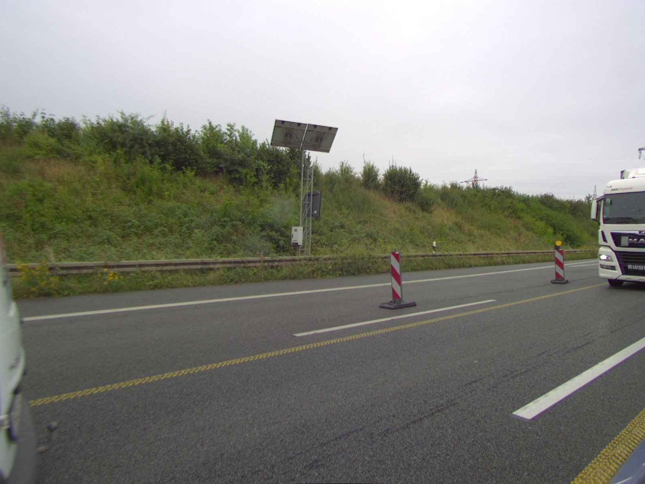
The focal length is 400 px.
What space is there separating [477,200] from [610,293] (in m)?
31.4

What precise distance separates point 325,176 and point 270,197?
8043mm

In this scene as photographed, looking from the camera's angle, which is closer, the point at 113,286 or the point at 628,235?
the point at 113,286

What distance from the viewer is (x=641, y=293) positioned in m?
10.8

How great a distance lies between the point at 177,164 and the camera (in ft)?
70.6

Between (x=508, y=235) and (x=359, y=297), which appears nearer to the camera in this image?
(x=359, y=297)

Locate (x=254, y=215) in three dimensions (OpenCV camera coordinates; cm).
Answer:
(-326, -120, 1944)

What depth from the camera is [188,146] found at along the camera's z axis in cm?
2150

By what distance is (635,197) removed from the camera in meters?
13.5

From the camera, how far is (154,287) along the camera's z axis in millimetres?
11336

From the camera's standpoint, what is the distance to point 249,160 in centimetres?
2286

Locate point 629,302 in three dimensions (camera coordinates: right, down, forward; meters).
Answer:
(7.29, 1.39, 9.22)

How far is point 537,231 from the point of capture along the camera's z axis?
41602mm

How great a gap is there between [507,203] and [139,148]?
1541 inches

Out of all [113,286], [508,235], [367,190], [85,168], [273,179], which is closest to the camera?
[113,286]

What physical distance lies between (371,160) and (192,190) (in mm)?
16774

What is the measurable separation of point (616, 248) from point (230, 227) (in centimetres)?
1412

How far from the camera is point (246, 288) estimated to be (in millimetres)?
11373

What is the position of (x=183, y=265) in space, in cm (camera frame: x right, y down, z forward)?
(-422, 68, 1241)

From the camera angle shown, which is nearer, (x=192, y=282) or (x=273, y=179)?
(x=192, y=282)

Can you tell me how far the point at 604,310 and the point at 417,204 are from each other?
24.6 m

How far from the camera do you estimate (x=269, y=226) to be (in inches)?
746

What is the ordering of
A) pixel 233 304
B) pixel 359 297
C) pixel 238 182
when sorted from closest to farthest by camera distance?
pixel 233 304 < pixel 359 297 < pixel 238 182
